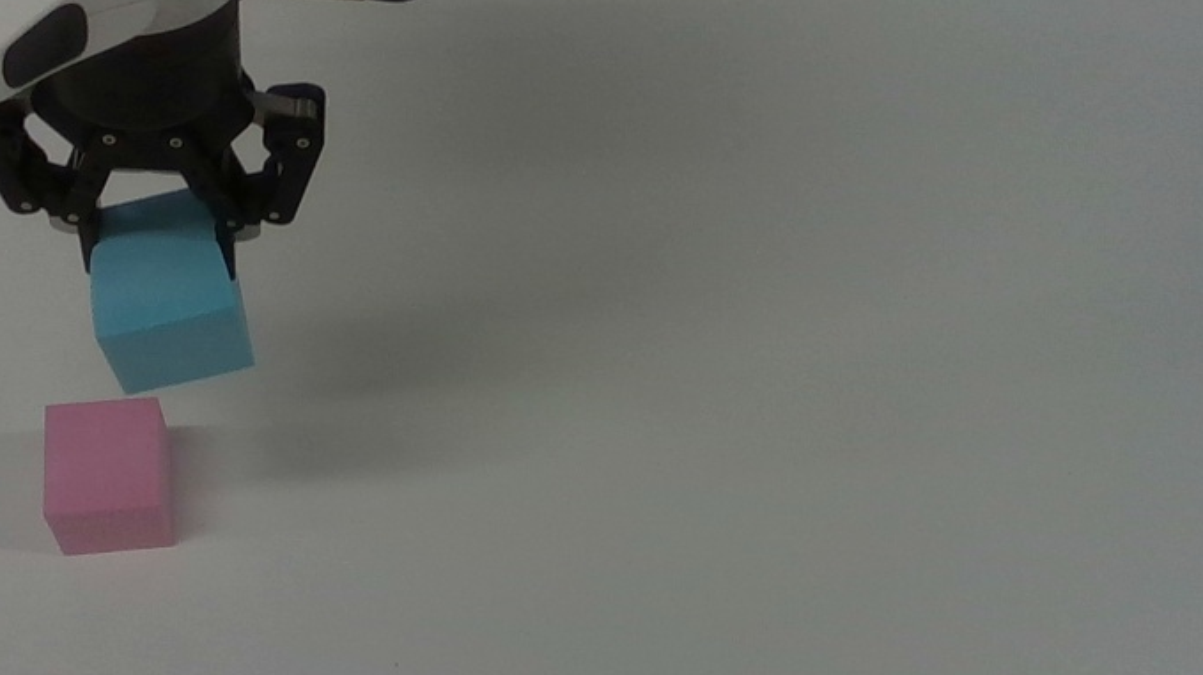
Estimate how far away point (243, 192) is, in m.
0.655
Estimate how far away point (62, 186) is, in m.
0.642
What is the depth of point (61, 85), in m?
0.563
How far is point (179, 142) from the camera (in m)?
0.603
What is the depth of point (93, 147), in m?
0.605
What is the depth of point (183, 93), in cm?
56.1
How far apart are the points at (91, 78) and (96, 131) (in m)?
0.051
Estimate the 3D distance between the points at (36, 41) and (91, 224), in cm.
18.2
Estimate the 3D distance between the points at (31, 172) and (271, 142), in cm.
10.5
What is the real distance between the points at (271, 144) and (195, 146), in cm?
3.0
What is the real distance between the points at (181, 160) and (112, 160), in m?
0.027
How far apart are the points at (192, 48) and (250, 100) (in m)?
0.064
